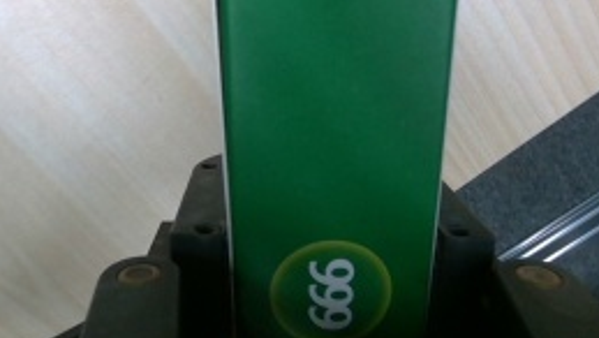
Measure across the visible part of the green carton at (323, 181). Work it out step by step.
Real span ~ 2.9 cm
Edges: (227, 181), (440, 181)
Span in pixels = 440 - 227 = 213 px
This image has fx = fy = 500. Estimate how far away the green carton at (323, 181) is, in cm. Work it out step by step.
Distance from the camera = focal length * real span / span in pixels = 500 * 2.9 / 213 = 6.8 cm
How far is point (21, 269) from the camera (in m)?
0.240
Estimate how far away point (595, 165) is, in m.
0.966
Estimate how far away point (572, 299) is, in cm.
6.9
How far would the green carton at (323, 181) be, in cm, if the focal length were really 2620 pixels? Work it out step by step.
Distance from the camera = focal length * real span / span in pixels = 2620 * 2.9 / 213 = 35.7 cm
